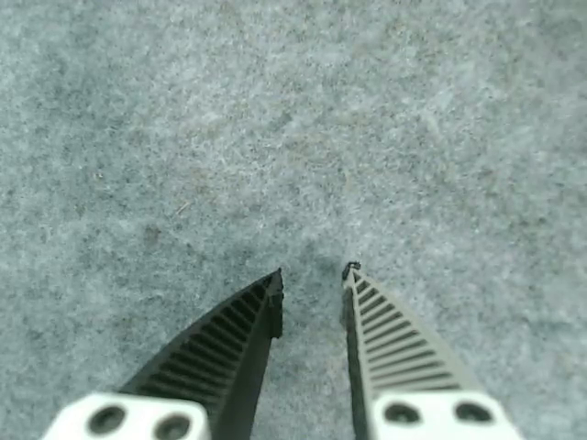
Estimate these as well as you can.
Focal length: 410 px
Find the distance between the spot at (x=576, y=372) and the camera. 11.8 centimetres
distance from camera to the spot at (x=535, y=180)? 12.4 centimetres
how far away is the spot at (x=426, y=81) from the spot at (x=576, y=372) 9.6 centimetres
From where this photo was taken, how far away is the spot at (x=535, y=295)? 12.1 centimetres
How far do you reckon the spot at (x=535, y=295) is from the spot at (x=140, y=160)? 12.9 centimetres
